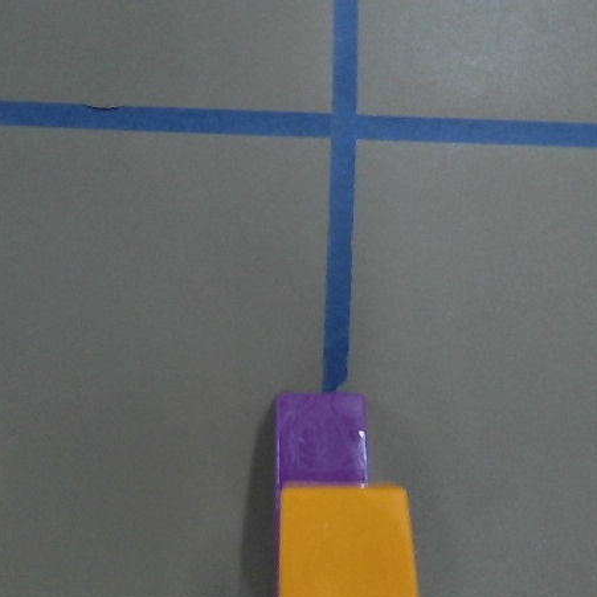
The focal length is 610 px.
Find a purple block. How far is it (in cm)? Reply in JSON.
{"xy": [323, 433], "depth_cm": 20.2}
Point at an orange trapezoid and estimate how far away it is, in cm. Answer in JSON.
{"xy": [347, 555], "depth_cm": 14.8}
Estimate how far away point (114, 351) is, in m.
0.23
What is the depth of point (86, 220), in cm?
23.8
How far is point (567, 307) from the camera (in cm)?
23.7
